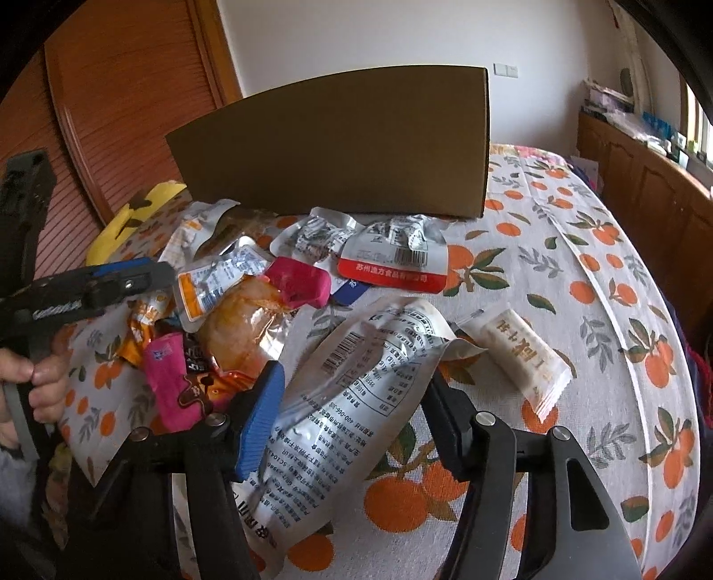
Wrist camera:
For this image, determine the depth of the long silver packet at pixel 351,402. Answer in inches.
4.0 inches
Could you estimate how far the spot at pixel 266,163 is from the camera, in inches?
8.4 inches
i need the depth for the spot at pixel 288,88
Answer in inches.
6.1 inches
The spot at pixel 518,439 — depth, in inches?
2.5 inches
